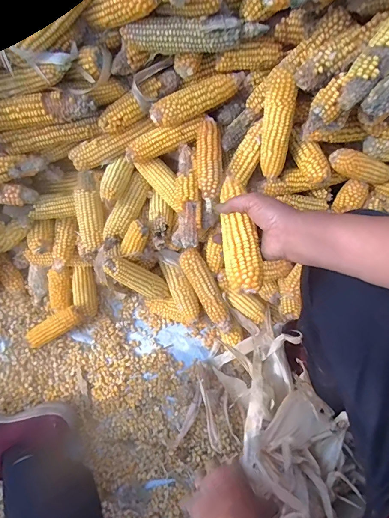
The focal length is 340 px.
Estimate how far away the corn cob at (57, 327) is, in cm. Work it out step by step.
Endpoints: (27, 342), (78, 311)
True size ~ 12.6 cm
Size in pixels = sqrt((78 - 27)**2 + (342 - 311)**2) = 60 px
Depth = focal length * true size / size in pixels = 340 * 12.6 / 60 = 71.4 cm
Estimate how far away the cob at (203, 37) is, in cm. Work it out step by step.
Endpoints: (120, 33), (269, 29)
True size ~ 23.0 cm
Size in pixels = sqrt((269 - 120)**2 + (33 - 29)**2) = 149 px
Depth = focal length * true size / size in pixels = 340 * 23.0 / 149 = 52.5 cm
